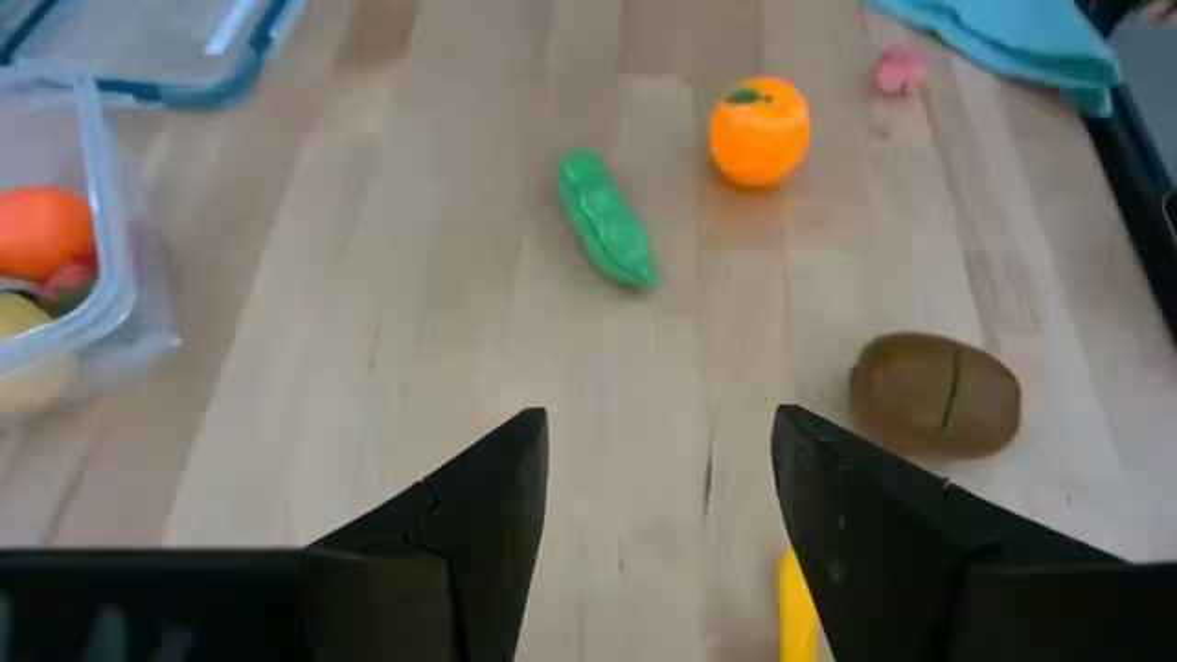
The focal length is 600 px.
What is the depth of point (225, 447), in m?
0.27
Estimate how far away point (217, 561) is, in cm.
3.5
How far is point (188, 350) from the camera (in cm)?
28.8
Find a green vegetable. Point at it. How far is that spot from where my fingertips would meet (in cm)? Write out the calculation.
Where the fingertips would meet: pixel (649, 441), depth ≈ 11.0 cm
Green vegetable: pixel (607, 223), depth ≈ 29.0 cm
Ahead = object depth - fingertip depth = 29.0 - 11.0 = 18.0 cm
Right of the fingertips ≈ -0.3 cm
Down from the fingertips ≈ -7.4 cm
Distance = √(ahead² + right² + down²) = √(18.0² + (-0.3)² + (-7.4)²) = 19.5 cm
